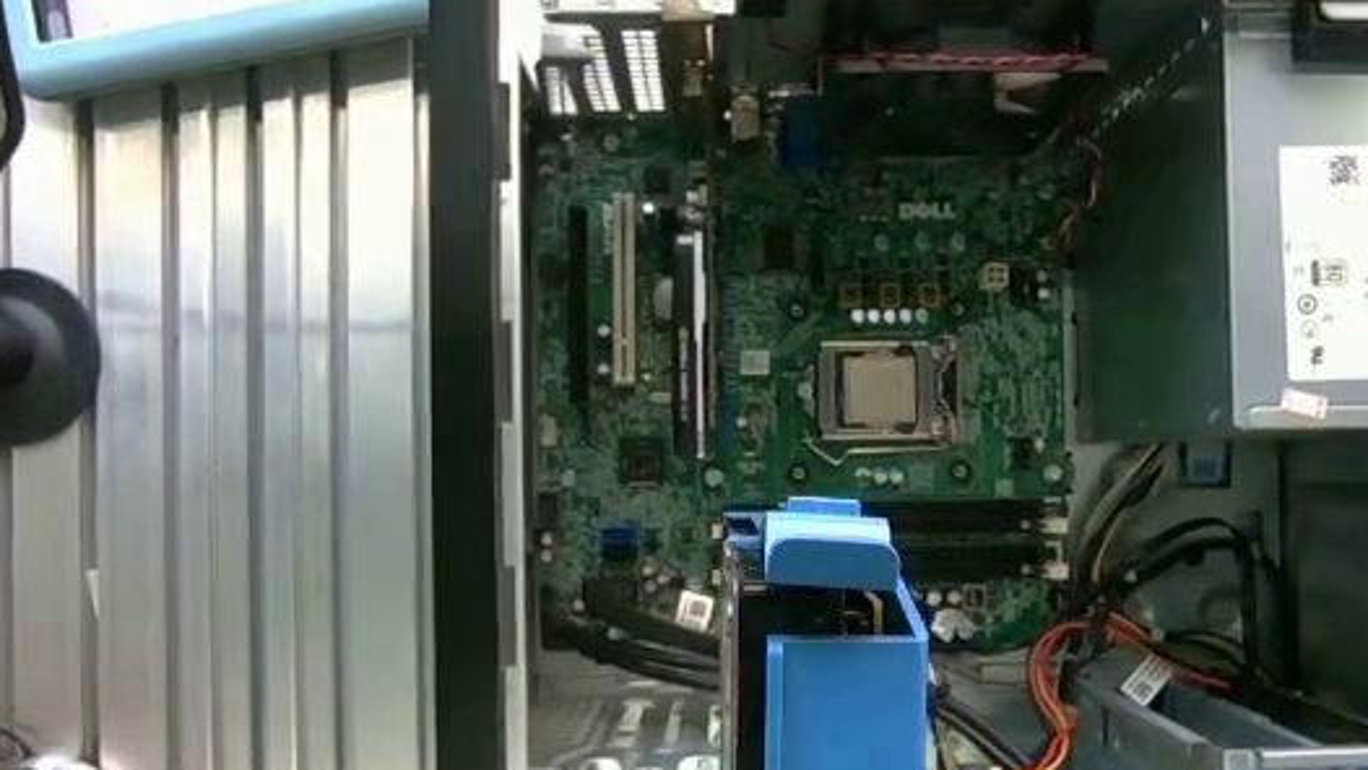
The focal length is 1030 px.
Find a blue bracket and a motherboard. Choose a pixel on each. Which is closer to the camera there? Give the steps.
Blue bracket: at (843, 695), depth ≈ 12.2 cm
Motherboard: at (771, 323), depth ≈ 47.3 cm
Comparison: 12.2 < 47.3
Answer: blue bracket
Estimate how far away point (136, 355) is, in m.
0.48
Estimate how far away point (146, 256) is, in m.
0.48
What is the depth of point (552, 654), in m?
0.47
